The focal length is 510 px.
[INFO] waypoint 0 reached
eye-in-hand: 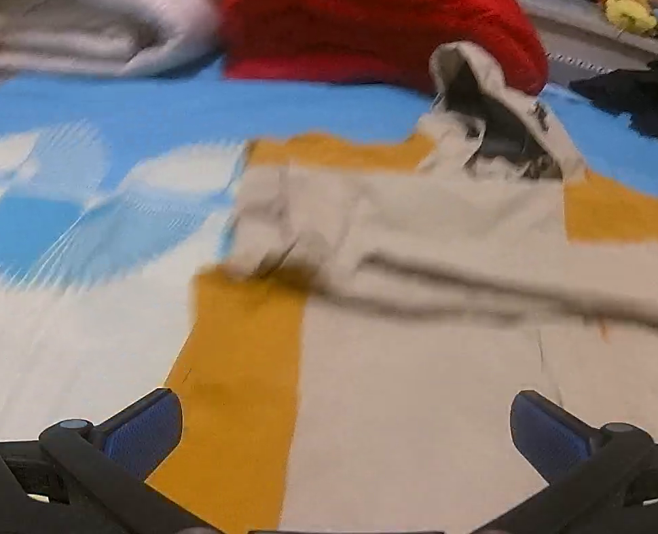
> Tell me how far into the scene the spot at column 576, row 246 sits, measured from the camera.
Approximately 51.0 cm.
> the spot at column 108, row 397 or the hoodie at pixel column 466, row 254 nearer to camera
The spot at column 108, row 397.
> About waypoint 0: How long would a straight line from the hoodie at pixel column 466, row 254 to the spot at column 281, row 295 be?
Approximately 17.6 cm.
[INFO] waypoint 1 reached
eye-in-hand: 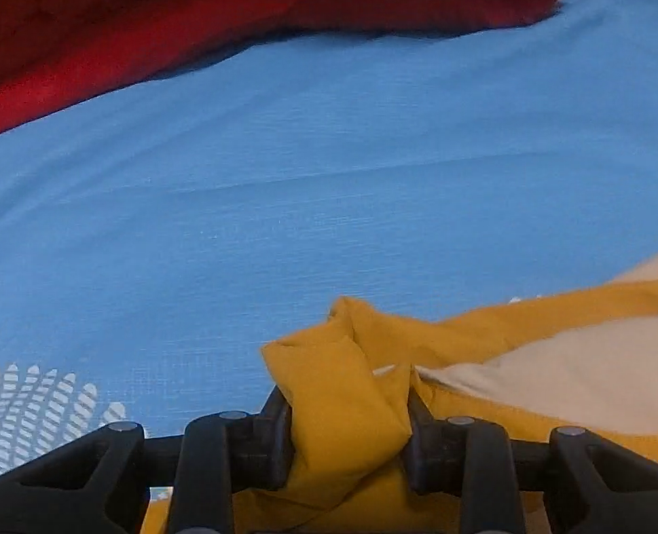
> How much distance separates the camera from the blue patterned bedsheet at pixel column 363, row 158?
Approximately 35.0 cm.
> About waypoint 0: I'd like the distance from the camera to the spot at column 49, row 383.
Approximately 34.8 cm.
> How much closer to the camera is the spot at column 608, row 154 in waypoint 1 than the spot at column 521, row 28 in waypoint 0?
38.8 cm.
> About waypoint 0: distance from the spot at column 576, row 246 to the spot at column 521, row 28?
Approximately 43.8 cm.
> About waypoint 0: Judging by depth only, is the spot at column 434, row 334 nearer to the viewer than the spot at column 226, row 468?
No.
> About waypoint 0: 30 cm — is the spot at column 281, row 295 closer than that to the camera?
No.
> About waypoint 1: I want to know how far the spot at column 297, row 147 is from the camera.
Approximately 35.9 cm.
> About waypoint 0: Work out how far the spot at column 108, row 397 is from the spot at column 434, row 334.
Approximately 26.4 cm.
